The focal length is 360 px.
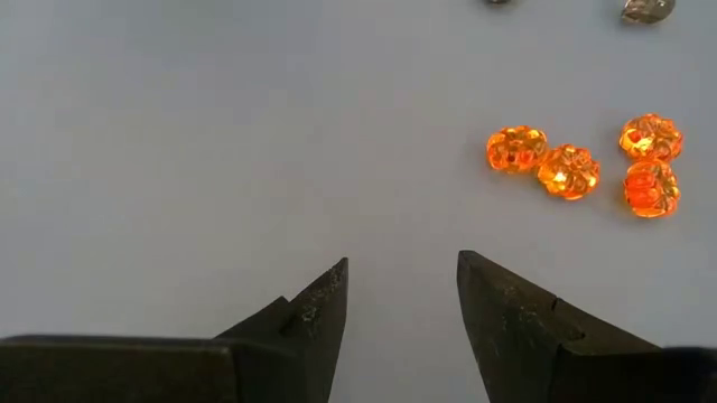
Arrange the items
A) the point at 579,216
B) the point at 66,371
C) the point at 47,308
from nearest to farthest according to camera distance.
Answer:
the point at 66,371, the point at 47,308, the point at 579,216

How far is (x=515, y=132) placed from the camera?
0.163 m

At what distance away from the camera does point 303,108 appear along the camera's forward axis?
176mm

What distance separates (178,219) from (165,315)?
38mm

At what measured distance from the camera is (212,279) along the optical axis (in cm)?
14.2

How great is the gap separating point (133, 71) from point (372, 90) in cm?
11.9

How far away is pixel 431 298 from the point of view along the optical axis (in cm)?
14.5

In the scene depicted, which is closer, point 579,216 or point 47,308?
point 47,308

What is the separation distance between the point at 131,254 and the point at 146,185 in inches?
1.21

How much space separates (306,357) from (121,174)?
0.463ft

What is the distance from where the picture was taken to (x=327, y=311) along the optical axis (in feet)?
0.244

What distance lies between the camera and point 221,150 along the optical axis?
0.539 ft

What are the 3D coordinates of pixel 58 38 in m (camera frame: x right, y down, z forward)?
(-0.155, -0.085, 0.184)

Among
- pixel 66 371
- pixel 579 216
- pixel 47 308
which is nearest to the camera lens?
pixel 66 371

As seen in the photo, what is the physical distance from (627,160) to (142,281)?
224mm

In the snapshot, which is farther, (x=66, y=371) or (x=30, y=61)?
(x=30, y=61)

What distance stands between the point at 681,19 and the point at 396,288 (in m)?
0.242

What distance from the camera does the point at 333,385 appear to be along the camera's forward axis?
0.130 meters

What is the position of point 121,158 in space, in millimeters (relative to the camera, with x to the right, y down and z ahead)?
(-107, -21, 160)

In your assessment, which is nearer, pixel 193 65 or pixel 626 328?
pixel 626 328

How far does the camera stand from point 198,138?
0.544ft

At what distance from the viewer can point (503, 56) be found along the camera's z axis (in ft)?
0.648

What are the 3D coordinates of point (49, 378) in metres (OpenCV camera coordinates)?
(-0.031, 0.017, 0.036)
